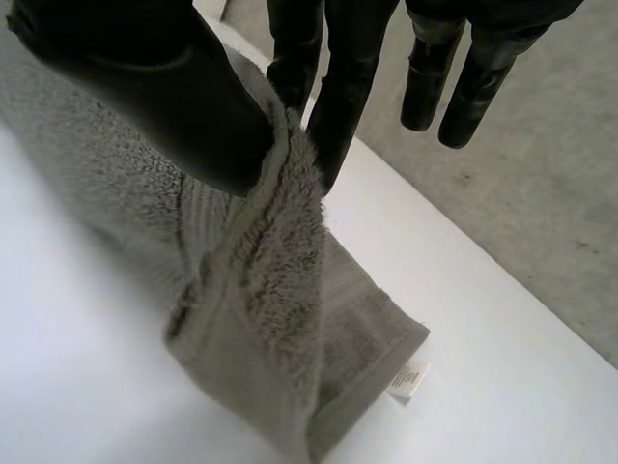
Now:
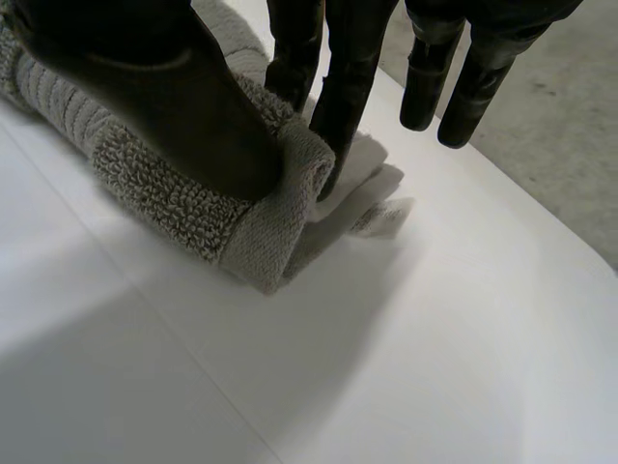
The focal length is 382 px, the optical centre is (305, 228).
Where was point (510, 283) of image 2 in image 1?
[551, 435]
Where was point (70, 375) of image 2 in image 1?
out of view
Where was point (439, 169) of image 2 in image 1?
[489, 320]
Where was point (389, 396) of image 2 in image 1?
out of view
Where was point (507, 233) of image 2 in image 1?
[551, 382]
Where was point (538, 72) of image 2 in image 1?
[581, 234]
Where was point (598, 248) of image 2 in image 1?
out of view
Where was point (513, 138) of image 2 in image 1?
[561, 285]
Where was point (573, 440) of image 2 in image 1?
out of view
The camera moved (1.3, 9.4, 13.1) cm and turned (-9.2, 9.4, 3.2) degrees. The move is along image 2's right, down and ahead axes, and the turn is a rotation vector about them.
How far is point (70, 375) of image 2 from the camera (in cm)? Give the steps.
Match in image 1: out of view, so can't triangulate
Depth by eye ≈ 17.3 cm
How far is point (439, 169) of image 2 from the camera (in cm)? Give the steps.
Match in image 1: (489, 320)
Lens distortion: small
Without the rotation = (489, 320) rotated by (9.2, -9.4, -3.2) degrees = (416, 245)
Shift in y = 245 - 169 = 76 px
Pixels from centre = 245 - 228 = 17 px
Depth = (focal length × move down - pixels from centre × move ahead) / shift = (382 × 9.4 - 17 × 13.1) / 76 = (3590.8 - 222.7) / 76 = 3368.1 / 76 = 44.3 cm
